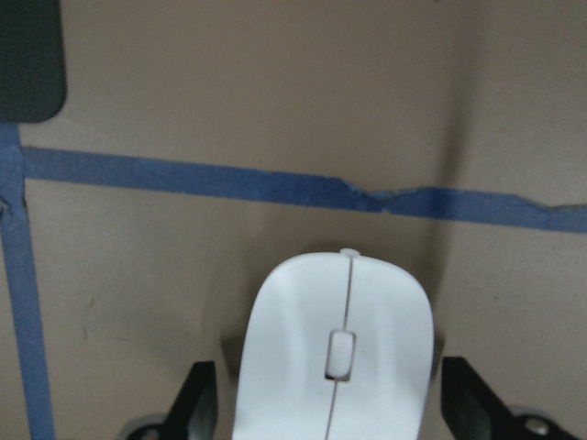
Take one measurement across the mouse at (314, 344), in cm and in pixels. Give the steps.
Real size ≈ 5.6 cm
Endpoints: (244, 344), (432, 344)
Size in pixels = 432 − 244 = 188 px
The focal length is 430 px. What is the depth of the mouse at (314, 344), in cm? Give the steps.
Depth = focal length × real size ÷ size in pixels = 430 × 5.6 ÷ 188 = 12.8 cm
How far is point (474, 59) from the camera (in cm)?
11.7
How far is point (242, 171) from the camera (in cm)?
13.0
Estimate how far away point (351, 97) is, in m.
0.12
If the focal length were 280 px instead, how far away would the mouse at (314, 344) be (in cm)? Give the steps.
Depth = focal length × real size ÷ size in pixels = 280 × 5.6 ÷ 188 = 8.3 cm
